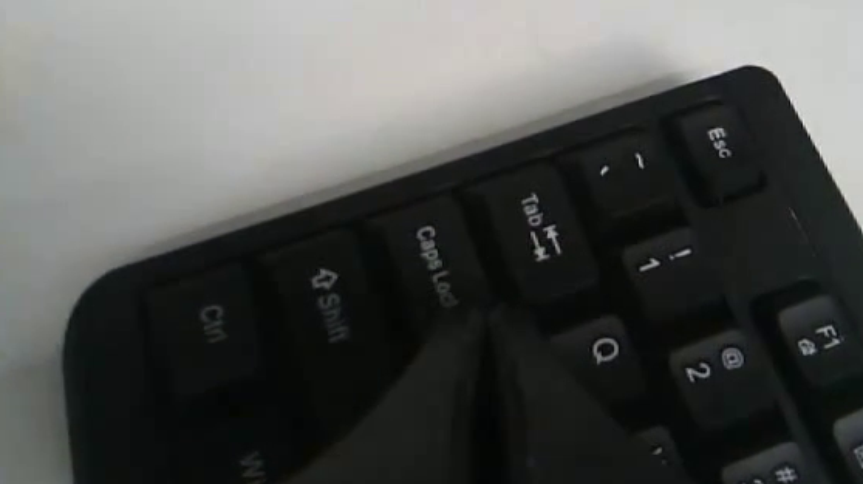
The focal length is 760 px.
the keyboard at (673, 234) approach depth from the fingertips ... 0.022 m.
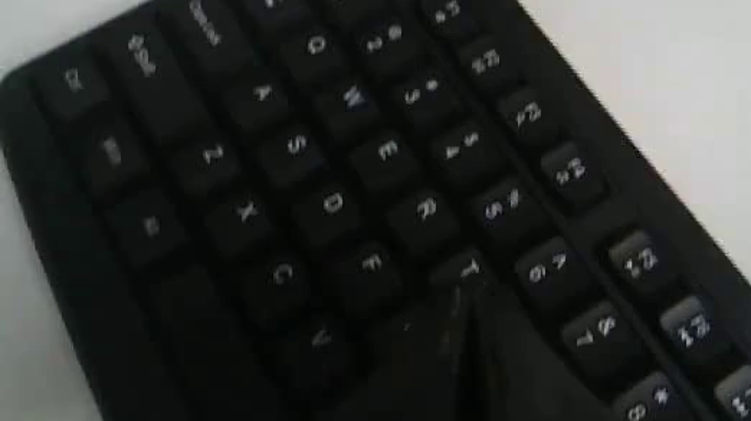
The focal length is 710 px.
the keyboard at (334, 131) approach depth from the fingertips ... 0.073 m.
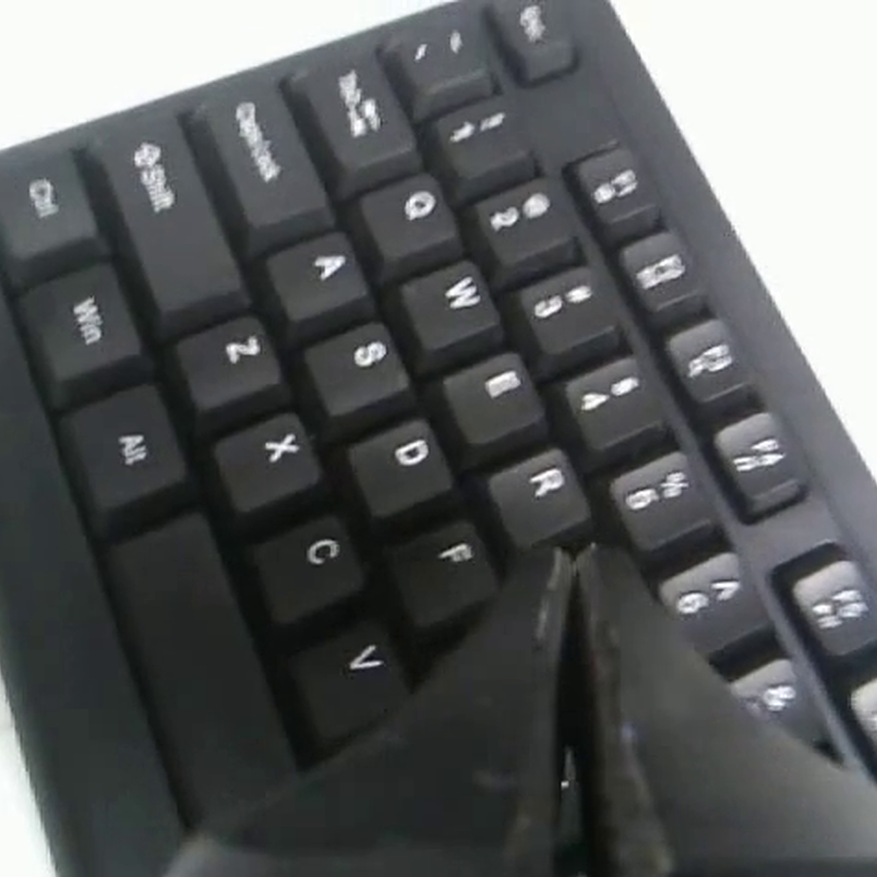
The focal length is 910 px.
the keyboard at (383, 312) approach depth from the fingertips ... 0.056 m.
